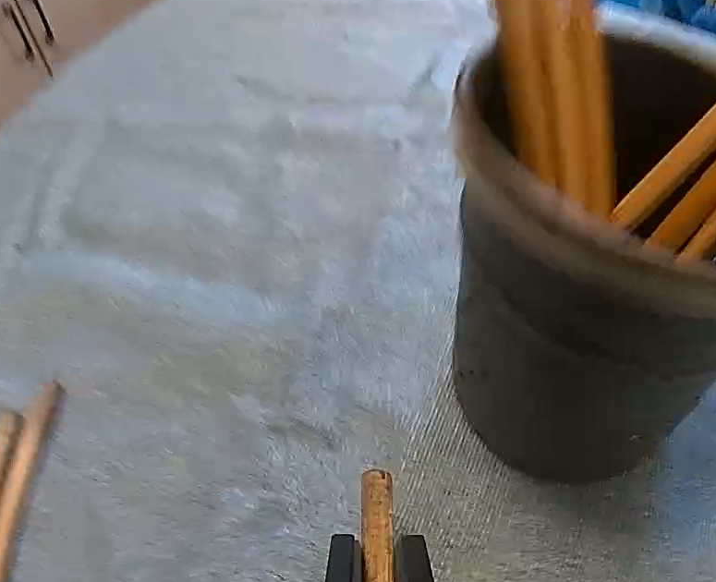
1. Now determine: the point at (584, 428) or the point at (55, 423), which is farther from the camera?
point at (55, 423)
2. What's the range from the camera to the point at (550, 34), in mm? Just the number.
103
3. I'm wondering how far the point at (550, 34) is from the point at (55, 423). Measure in mm. Just the number.
194
4. So how far away from us is the point at (253, 458) in this picture, in mm? Just the number.
165
5. For the point at (264, 146) and the point at (212, 298), whose distance to the camera is larger?
point at (264, 146)
